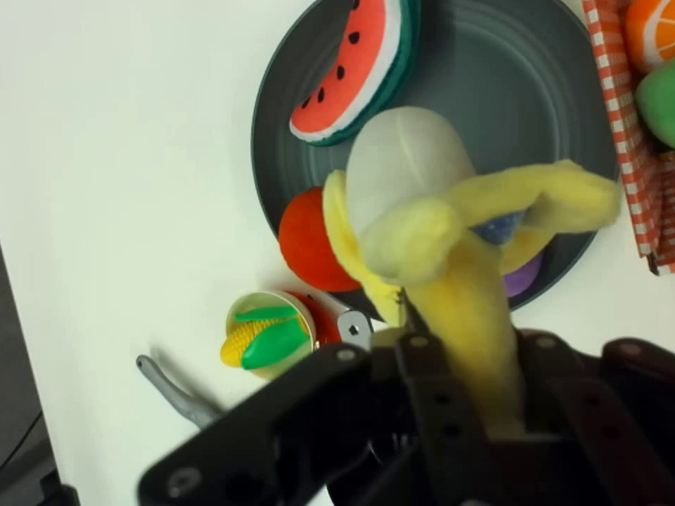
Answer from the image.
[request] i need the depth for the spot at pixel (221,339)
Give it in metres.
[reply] 0.518 meters
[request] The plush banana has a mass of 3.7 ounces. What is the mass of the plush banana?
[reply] The plush banana has a mass of 3.7 ounces.
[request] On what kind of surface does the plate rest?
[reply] The plate rests on a smooth white tabletop.
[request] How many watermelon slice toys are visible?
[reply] There is one watermelon slice toy visible.
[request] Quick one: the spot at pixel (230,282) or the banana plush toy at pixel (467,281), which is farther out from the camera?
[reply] The spot at pixel (230,282)
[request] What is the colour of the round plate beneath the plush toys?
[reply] Dark grey
